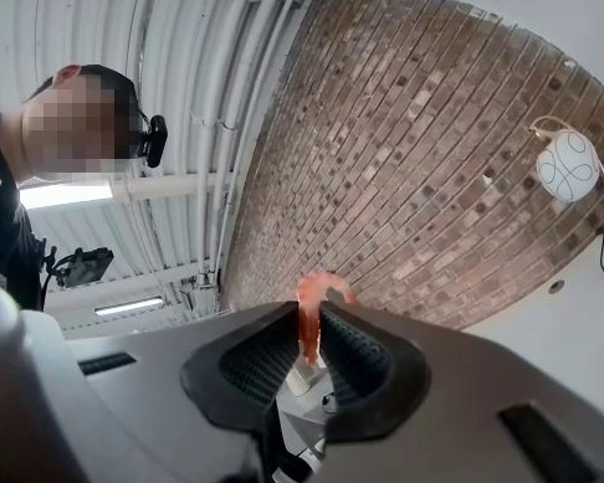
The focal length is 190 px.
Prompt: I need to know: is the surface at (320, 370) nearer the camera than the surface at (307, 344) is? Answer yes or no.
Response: no

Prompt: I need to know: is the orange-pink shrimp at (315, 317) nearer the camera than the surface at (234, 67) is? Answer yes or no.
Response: yes

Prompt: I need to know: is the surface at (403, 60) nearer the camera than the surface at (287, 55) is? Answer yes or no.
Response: yes

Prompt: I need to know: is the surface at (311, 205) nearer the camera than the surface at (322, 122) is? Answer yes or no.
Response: no

